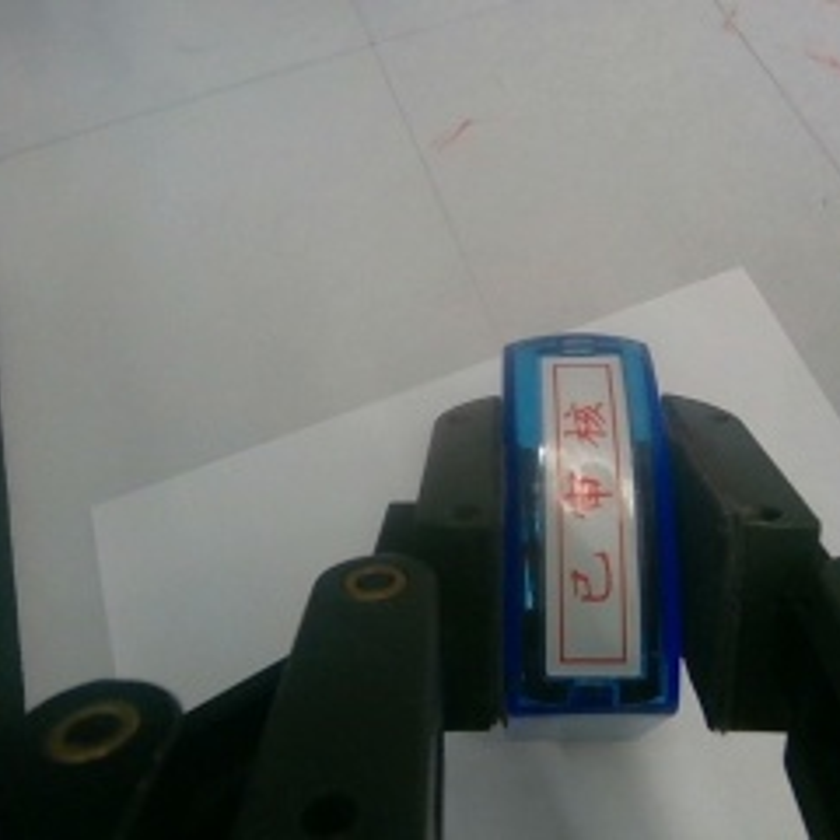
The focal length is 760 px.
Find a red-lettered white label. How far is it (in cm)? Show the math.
Position in the image: (593, 586)
Endpoints: (591, 358), (591, 673)
Apparent size = 673 - 358 = 315 px
Physical size: about 3.8 cm
Distance = focal length * physical size / apparent size = 760 * 3.8 / 315 = 9.2 cm
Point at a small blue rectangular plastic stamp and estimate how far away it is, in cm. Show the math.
Position in the image: (589, 495)
Endpoints: (591, 337), (591, 736)
Apparent size = 736 - 337 = 399 px
Physical size: about 4.9 cm
Distance = focal length * physical size / apparent size = 760 * 4.9 / 399 = 9.3 cm
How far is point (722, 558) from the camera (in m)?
0.077
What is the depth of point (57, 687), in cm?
14.0
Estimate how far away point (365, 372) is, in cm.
16.4
